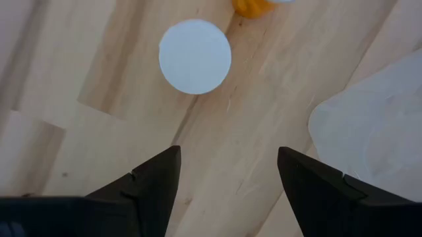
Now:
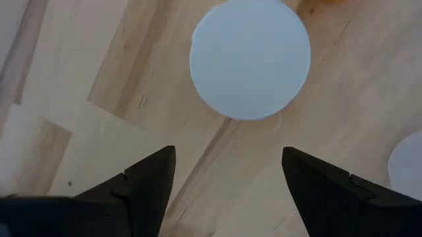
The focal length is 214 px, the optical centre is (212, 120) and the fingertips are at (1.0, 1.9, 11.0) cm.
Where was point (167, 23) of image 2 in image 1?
[139, 38]
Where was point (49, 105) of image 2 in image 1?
[44, 108]
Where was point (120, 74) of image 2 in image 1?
[104, 78]
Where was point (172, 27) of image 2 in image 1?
[143, 41]
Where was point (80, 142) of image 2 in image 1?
[73, 138]
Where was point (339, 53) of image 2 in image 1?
[263, 52]
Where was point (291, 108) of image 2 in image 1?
[236, 95]
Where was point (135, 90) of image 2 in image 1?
[117, 89]
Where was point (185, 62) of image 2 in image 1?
[156, 64]
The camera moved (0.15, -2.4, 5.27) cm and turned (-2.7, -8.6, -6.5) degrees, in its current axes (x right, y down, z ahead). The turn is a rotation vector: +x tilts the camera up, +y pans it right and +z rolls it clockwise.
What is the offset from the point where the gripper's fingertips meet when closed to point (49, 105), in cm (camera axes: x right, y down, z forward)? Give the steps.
Same point in image 1: (44, 108)
Lens distortion: small
With the camera's turn undone = (44, 108) rotated by (2.7, 8.6, 6.5) degrees = (93, 84)
Shift in x = 93 - 49 = 44 px
Pixels from centre = 93 - 212 = -119 px
Depth = (focal length · move right - pixels from centre · move ahead) / shift = (214 · 0.15 - (-119) · 5.27) / 44 = (32.1 - (-627.13)) / 44 = 659.23 / 44 = 15.0 cm
Right of the camera ≈ -11.6 cm
Down from the camera ≈ -1.1 cm
From the fingertips = (right, down, depth) - fingertips = (-11.6, -1.1, 15.0) - (1.0, 1.9, 11.0) = (-12.6, -3.0, 4.0) cm
Between the fingers? no
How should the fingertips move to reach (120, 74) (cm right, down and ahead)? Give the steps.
Same point in image 1: (104, 78)
Lens distortion: small
With the camera's turn undone = (104, 78) rotated by (2.7, 8.6, 6.5) degrees = (146, 61)
Shift in x = 146 - 120 = 26 px
Pixels from centre = 146 - 212 = -66 px
Depth = (focal length · move right - pixels from centre · move ahead) / shift = (214 · 0.15 - (-66) · 5.27) / 26 = (32.1 - (-347.82)) / 26 = 379.92 / 26 = 14.6 cm
Right of the camera = (x - centre x) · depth / focal length = (120 - 212) · 14.6 / 214 = -6.3 cm
Down from the camera = (y - centre y) · depth / focal length = (74 - 120) · 14.6 / 214 = -3.1 cm
From the fingertips = (right, down, depth) - fingertips = (-6.3, -3.1, 14.6) - (1.0, 1.9, 11.0) = (-7.3, -5.0, 3.6) cm
Between the fingers? no
